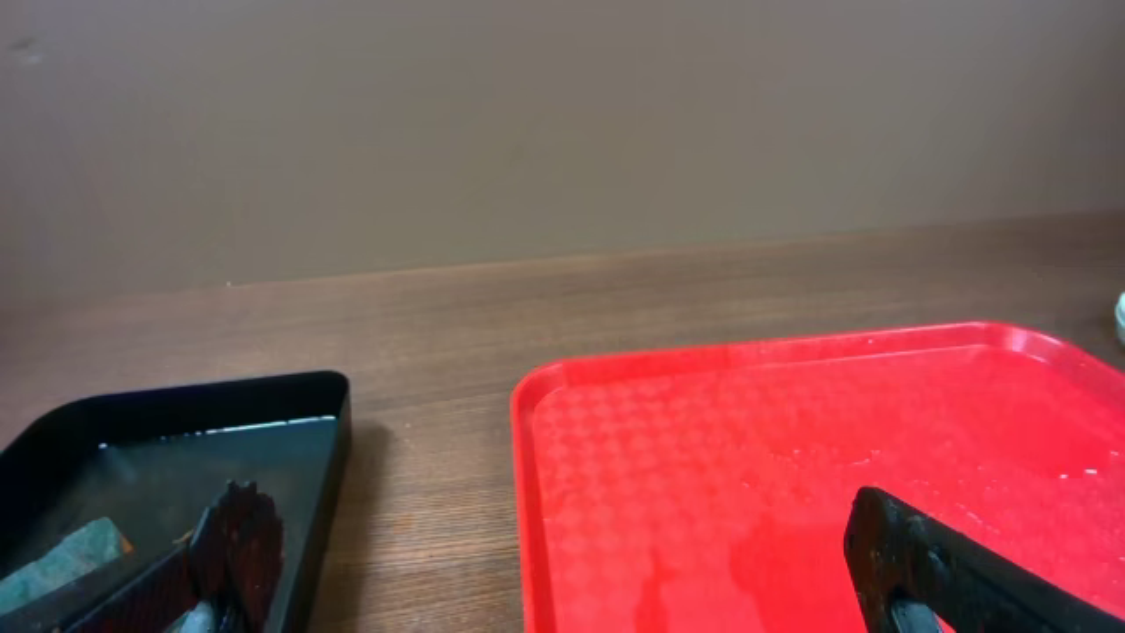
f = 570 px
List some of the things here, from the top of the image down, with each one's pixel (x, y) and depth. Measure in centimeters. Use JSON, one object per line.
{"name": "black plastic tray", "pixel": [150, 463], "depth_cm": 35.4}
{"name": "red plastic tray", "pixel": [714, 487], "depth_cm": 32.5}
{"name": "teal cloth", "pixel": [99, 542], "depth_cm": 26.7}

